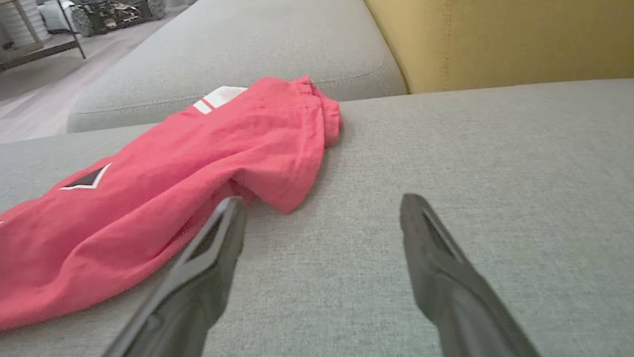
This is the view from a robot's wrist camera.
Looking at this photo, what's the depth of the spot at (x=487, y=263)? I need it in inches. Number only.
7.5
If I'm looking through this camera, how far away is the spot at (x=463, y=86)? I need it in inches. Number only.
20.3
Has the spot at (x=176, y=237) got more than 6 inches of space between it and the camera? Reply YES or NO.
YES.
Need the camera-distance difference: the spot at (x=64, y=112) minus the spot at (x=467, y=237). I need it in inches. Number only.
53.9
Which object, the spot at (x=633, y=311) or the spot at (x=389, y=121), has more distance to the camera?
spot at (x=389, y=121)
